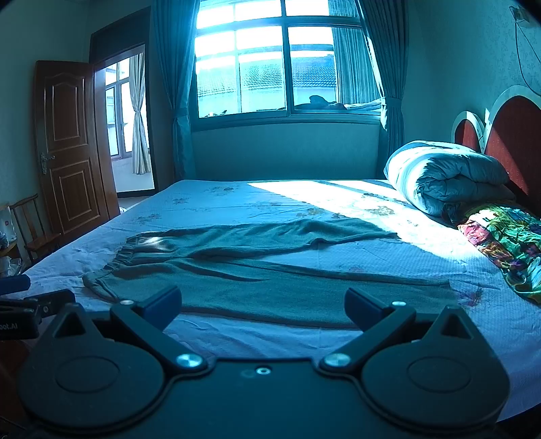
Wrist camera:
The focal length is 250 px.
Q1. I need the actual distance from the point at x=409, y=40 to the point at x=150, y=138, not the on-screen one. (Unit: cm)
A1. 244.7 centimeters

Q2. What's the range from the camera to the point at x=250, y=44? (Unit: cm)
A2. 185.5 centimeters

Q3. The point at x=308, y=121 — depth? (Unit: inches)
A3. 73.8 inches

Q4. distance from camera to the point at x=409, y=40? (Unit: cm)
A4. 135.4 centimeters

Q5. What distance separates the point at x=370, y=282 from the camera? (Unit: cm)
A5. 51.1 centimeters

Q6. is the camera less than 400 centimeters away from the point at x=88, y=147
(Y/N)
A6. Y

